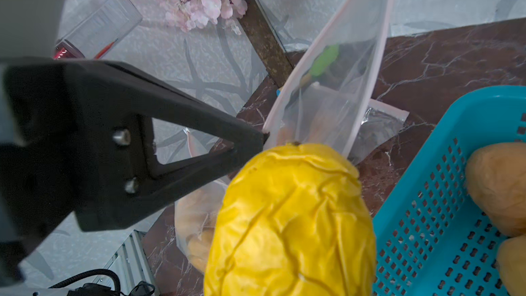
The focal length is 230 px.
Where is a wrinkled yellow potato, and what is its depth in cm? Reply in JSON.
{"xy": [288, 249], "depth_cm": 6.1}
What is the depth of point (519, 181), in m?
0.193
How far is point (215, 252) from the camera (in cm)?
6.9
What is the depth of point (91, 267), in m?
0.647
